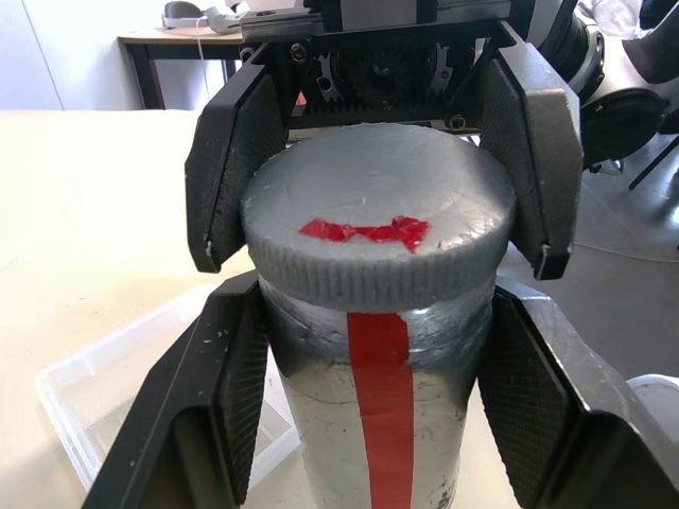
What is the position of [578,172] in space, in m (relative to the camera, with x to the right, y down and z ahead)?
(0.037, -0.013, 0.065)

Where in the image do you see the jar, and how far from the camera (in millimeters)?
(382,425), 76 millimeters

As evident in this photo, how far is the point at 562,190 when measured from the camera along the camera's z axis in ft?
0.21

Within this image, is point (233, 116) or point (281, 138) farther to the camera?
point (281, 138)

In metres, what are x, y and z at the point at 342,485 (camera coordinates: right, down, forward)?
(0.001, 0.050, 0.090)

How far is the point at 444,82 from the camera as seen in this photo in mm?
113

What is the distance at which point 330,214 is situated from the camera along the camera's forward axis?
0.07 meters

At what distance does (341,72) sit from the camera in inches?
4.57

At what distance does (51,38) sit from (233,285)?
1.18m

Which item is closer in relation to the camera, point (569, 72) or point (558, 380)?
point (558, 380)

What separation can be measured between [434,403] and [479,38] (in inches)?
3.50

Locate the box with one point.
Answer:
(128,383)

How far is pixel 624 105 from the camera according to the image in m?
0.26

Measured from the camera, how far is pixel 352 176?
7.3cm

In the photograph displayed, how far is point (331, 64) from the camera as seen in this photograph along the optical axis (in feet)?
0.38

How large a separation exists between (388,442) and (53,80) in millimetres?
1178

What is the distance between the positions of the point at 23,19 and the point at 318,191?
1146 mm

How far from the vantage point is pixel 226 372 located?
65 mm
